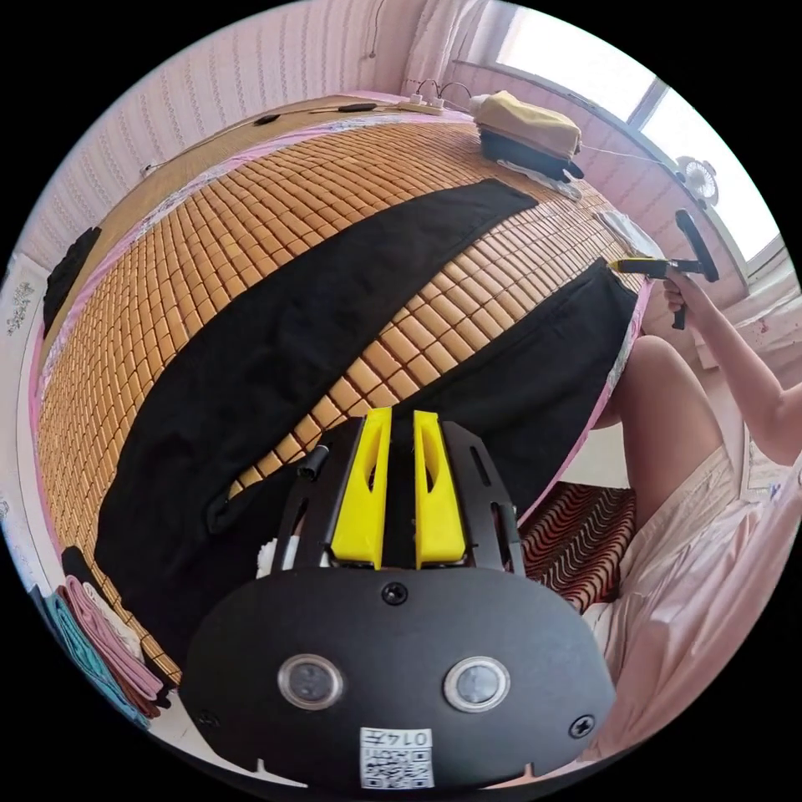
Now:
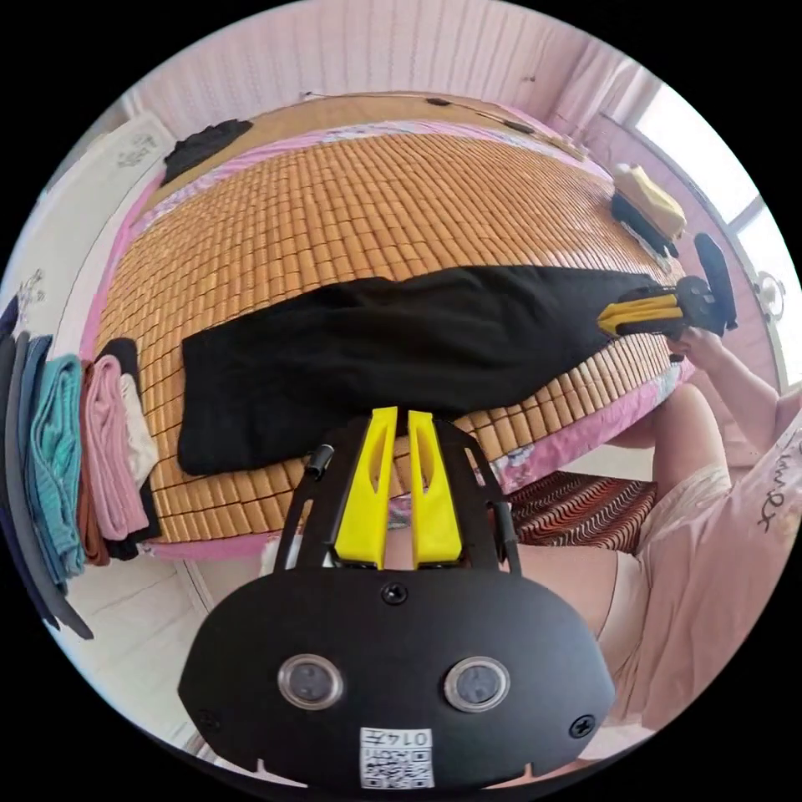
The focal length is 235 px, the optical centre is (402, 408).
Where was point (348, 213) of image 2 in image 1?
[133, 359]
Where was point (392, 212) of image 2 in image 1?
[165, 332]
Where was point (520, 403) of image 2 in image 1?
hidden
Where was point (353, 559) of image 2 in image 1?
on the gripper
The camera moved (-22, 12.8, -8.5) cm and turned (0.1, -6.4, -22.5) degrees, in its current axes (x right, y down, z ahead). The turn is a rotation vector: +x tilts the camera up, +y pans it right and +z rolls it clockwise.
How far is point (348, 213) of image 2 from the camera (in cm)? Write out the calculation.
Same point in image 1: (133, 359)
Lens distortion: too large to triangulate
Estimated depth ≈ 32.1 cm
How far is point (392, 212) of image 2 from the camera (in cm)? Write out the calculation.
Same point in image 1: (165, 332)
Lens distortion: too large to triangulate
Estimated depth ≈ 33.0 cm
